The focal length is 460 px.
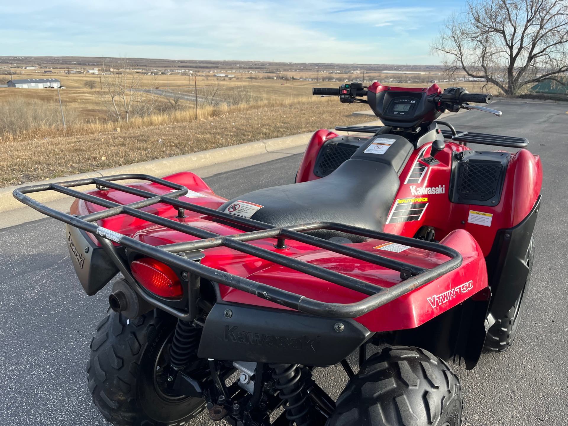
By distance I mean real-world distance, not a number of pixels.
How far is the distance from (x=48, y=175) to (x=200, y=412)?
515cm

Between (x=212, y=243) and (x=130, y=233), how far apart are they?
0.56 metres

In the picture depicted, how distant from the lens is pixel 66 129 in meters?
11.5

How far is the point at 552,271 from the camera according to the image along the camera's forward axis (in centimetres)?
411

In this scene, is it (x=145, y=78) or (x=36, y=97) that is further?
(x=145, y=78)

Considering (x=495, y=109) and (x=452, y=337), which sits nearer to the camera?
(x=452, y=337)

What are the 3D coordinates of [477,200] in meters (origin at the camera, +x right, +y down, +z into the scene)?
(1.18, -0.08, 2.81)

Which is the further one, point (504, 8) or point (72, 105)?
point (72, 105)

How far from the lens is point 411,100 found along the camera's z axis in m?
2.86

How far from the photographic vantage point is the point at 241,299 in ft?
4.69

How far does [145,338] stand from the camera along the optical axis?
192 cm

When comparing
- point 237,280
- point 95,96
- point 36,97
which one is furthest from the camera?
point 95,96

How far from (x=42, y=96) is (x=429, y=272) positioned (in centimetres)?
4257

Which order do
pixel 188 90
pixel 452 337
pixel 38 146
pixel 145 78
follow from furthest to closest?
pixel 145 78 > pixel 188 90 > pixel 38 146 > pixel 452 337

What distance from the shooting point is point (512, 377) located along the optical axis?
273cm

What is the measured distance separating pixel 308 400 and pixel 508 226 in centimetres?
170

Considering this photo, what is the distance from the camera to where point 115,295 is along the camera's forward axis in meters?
1.67

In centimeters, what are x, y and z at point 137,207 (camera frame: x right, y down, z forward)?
(-61, -2, 191)

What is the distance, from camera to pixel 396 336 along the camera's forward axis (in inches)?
81.2

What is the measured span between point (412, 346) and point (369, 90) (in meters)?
1.93

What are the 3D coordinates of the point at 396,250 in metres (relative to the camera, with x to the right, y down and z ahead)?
(0.44, 0.15, 1.82)

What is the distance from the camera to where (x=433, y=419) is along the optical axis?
1.41 metres

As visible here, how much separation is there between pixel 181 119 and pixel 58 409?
12.4 m
